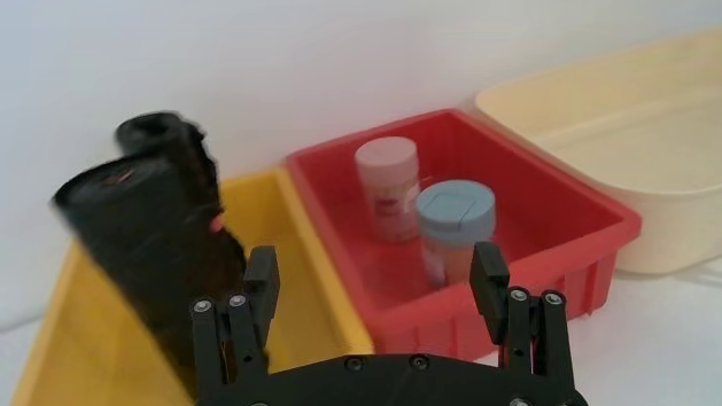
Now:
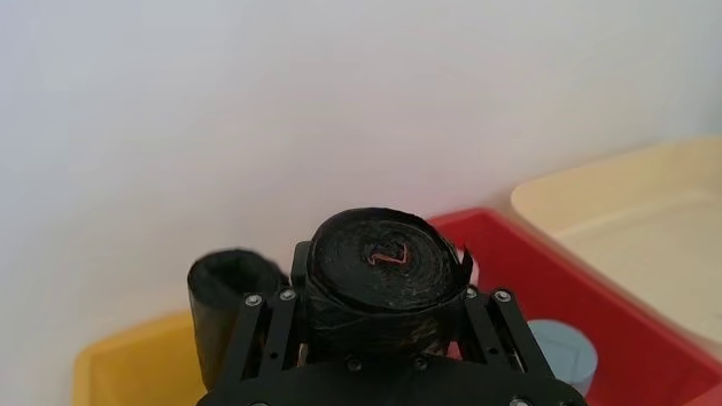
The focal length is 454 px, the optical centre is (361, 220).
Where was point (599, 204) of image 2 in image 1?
[587, 108]
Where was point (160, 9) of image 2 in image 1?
out of view
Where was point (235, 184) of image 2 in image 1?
[188, 83]
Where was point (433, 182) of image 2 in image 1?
[391, 85]
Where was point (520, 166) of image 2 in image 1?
[491, 71]
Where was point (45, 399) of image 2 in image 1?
[54, 266]
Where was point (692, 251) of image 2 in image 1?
[687, 148]
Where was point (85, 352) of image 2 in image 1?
hidden
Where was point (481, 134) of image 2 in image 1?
[439, 36]
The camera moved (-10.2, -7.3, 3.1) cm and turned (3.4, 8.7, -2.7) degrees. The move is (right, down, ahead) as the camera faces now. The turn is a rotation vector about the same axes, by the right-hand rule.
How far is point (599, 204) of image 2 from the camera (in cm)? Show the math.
Same point in image 1: (587, 108)
Lens distortion: small
Corrected for the turn = (587, 108) rotated by (-3.4, -8.7, 2.7) degrees = (508, 150)
Parallax in x = 508 − 599 = -91 px
Pixels from centre = 508 − 361 = 147 px
Depth = (focal length × move right − pixels from centre × move ahead) / parallax = (454 × (-10.2) − 147 × 3.1) / (-91) = (-4630.8 − 455.7) / (-91) = -5086.5 / (-91) = 55.9 cm
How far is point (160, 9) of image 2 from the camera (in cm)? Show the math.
Same point in image 1: out of view, so can't triangulate
Estimated depth ≈ 24.7 cm
